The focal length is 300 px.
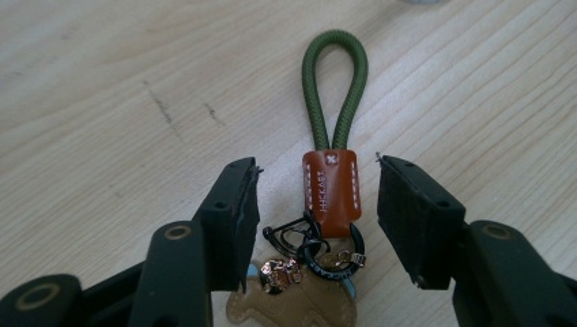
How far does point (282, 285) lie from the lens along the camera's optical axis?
130 mm

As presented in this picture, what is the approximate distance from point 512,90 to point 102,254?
22.3cm

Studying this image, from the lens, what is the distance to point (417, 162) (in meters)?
0.15

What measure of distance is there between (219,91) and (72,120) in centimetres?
8.1

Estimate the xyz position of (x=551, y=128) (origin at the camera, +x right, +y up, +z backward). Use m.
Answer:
(0.131, 0.017, -0.146)

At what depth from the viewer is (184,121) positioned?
0.16 m

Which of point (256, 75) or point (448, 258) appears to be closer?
point (448, 258)

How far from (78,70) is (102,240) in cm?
9.6

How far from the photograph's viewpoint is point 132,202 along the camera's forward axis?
0.488 feet

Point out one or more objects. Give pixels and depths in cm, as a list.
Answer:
- keychain [328,184]: 13.4 cm

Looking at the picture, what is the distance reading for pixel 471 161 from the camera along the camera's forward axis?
0.475 feet

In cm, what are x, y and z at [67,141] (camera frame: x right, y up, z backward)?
(-11.8, 1.2, -15.7)

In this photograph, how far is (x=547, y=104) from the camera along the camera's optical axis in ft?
0.49

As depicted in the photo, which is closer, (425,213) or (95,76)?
(425,213)

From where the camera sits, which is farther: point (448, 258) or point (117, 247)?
point (117, 247)

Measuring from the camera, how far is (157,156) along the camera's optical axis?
0.502 ft

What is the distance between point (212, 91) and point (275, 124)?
39 mm

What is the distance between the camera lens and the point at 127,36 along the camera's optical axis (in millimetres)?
167
